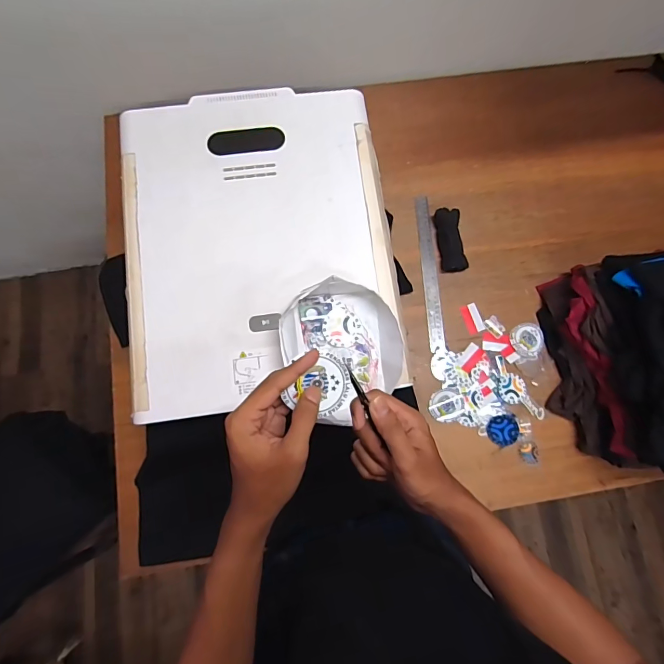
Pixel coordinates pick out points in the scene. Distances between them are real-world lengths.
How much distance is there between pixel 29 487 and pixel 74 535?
0.561ft

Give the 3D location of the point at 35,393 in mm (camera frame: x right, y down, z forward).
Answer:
(-1124, 232, 1519)

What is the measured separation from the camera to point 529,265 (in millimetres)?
803

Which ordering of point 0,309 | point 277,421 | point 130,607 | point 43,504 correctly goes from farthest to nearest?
point 0,309
point 130,607
point 43,504
point 277,421

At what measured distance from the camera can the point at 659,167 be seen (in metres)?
0.837

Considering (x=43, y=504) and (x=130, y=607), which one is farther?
(x=130, y=607)

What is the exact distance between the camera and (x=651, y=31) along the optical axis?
0.888 m

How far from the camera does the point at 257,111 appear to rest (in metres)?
0.657

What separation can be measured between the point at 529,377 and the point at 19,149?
6.125 feet

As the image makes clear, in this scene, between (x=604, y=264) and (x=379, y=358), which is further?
(x=604, y=264)

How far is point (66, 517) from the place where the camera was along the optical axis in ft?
3.399

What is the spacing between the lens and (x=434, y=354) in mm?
757

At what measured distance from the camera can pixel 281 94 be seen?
66.9 centimetres

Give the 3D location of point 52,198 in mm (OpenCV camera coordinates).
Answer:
(-1126, -539, 1612)

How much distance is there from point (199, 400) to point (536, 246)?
708 mm

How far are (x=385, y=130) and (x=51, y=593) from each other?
169.9 cm

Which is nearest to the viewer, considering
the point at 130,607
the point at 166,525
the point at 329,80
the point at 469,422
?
the point at 166,525

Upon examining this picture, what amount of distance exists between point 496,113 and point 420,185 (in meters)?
0.240

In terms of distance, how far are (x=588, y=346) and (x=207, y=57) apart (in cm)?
147.7

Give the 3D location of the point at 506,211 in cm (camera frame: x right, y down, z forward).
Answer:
(36.2, -25.0, 82.9)

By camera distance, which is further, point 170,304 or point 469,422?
point 469,422

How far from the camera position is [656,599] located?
55.86 inches

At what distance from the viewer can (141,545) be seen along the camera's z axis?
2.150ft
